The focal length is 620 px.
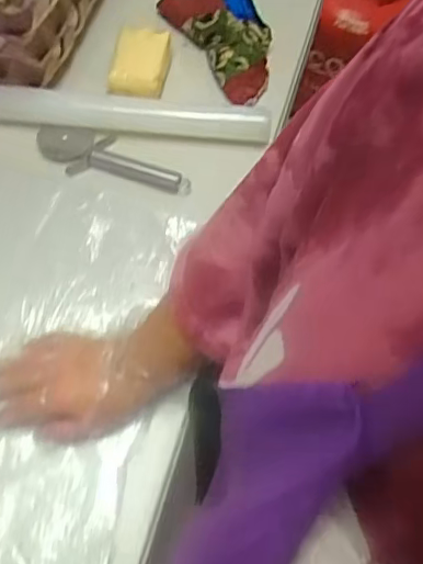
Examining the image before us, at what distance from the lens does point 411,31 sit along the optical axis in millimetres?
245

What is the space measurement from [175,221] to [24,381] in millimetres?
220

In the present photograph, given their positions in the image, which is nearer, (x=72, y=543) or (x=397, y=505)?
(x=397, y=505)

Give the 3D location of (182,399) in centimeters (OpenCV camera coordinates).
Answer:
(-2.7, 10.6, 57.6)

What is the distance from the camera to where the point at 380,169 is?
0.823 feet

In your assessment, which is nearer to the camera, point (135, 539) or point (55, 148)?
point (135, 539)

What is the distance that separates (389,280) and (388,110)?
7.0 cm

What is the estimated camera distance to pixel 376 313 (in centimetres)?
23.6

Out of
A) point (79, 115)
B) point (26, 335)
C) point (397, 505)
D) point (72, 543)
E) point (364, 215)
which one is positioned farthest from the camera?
point (79, 115)

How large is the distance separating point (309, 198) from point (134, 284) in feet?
1.155

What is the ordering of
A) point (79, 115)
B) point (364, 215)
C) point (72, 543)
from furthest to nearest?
point (79, 115)
point (72, 543)
point (364, 215)

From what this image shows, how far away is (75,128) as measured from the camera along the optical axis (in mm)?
683

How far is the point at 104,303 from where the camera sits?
631 millimetres

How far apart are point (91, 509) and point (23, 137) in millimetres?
396

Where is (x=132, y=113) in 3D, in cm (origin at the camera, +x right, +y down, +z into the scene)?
(-8.9, -18.9, 67.8)

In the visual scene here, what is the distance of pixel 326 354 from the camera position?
251 mm

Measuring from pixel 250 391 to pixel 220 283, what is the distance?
20.3 centimetres

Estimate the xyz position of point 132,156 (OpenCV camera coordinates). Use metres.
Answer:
(-0.089, -0.140, 0.677)

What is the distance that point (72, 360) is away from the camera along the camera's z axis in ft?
1.865

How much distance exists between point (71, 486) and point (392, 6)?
3.681ft

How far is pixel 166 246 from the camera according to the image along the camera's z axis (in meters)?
0.654

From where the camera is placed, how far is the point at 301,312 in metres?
0.275

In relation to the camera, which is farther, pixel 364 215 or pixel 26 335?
pixel 26 335
